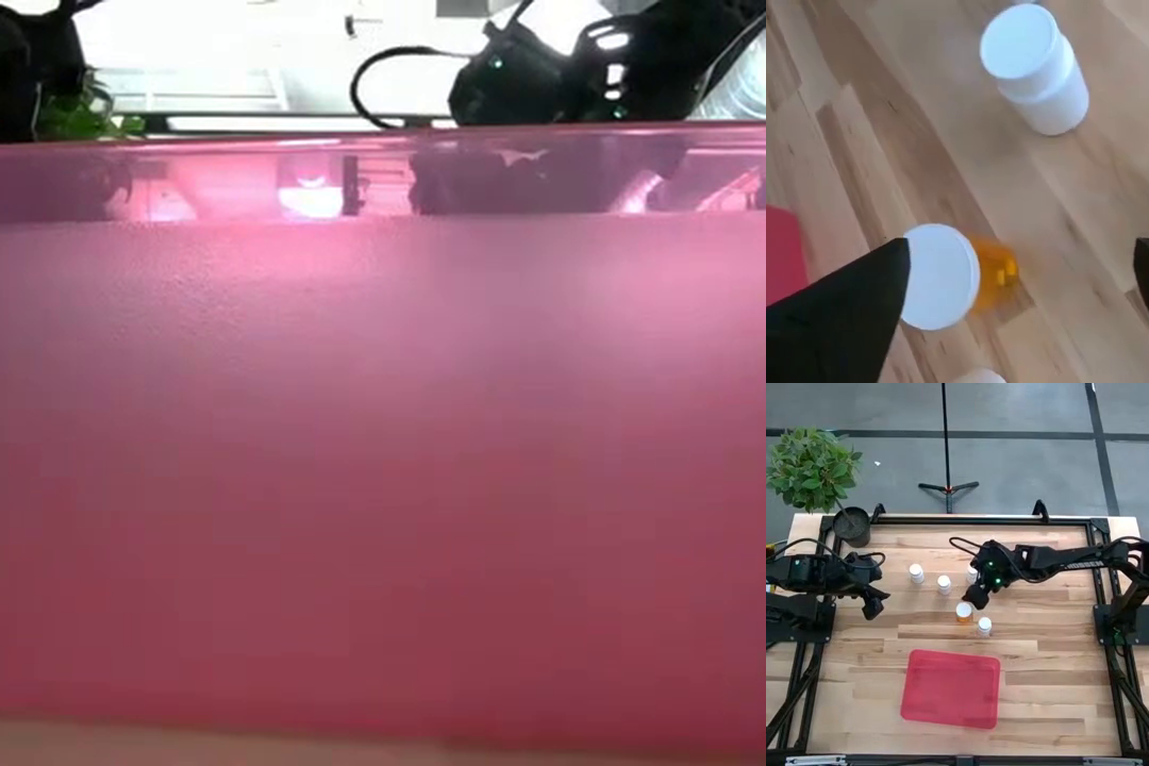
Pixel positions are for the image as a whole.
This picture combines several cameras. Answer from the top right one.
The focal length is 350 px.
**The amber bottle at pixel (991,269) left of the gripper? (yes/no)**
Yes

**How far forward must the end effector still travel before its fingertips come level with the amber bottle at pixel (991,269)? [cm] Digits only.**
6

